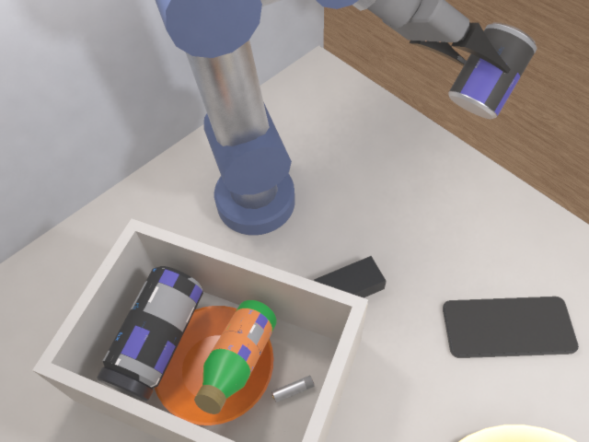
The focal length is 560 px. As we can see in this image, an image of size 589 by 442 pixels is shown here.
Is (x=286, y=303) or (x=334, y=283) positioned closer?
(x=286, y=303)

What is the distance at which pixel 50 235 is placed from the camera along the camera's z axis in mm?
815

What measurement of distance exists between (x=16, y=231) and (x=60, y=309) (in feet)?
0.42

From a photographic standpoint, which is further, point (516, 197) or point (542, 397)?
point (516, 197)

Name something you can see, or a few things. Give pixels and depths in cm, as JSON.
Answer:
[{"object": "block", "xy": [356, 278], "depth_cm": 73.1}, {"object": "battery", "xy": [293, 389], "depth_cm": 66.6}, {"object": "jar", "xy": [151, 332], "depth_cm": 62.8}, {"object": "can", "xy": [487, 79], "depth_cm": 74.0}]

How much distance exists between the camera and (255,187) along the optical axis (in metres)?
0.72

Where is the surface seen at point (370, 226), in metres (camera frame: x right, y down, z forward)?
(0.109, 0.007, 0.804)

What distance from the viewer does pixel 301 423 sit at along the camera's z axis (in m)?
0.66

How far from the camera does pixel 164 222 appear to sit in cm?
82.0

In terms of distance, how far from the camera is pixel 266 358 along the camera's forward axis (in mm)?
681

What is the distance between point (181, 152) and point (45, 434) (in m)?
0.44

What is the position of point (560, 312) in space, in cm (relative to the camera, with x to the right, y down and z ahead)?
(33.9, 11.6, 71.4)

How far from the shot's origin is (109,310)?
67.1 cm

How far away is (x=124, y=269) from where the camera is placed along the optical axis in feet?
2.21

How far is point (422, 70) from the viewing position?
2287 mm

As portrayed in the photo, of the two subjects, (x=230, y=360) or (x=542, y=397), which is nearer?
(x=230, y=360)

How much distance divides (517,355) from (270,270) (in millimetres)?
327

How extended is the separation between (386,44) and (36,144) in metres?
1.93
